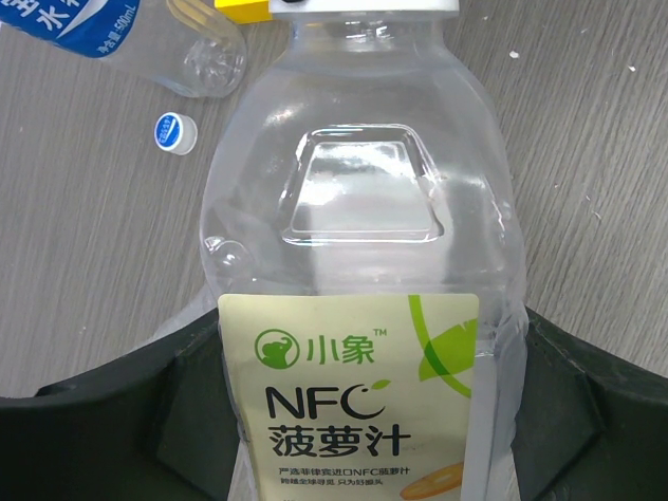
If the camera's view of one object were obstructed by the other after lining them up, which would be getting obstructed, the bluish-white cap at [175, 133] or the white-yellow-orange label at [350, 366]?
the bluish-white cap
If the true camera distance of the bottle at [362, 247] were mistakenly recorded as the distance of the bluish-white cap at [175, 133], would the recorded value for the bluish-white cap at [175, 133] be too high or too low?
too low
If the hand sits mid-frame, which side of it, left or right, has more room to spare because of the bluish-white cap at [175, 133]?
right
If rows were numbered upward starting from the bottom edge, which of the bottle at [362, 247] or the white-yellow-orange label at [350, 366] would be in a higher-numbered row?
the bottle
